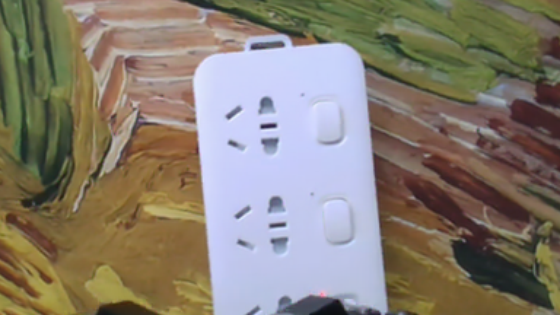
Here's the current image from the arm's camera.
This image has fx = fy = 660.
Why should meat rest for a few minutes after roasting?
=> Resting helps the meat keep its juices when it is cut.
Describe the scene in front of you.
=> A white power strip with sockets and switches lies on a surface that looks like a textured painting in browns, yellows, reds and greens. The strip runs off the bottom of my view, where some dark shapes, probably the tips of my gripper, cover part of it.
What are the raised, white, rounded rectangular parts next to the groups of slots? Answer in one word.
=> Switches
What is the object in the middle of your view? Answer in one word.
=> Powerstrip
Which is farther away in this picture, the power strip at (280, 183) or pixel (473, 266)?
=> pixel (473, 266)
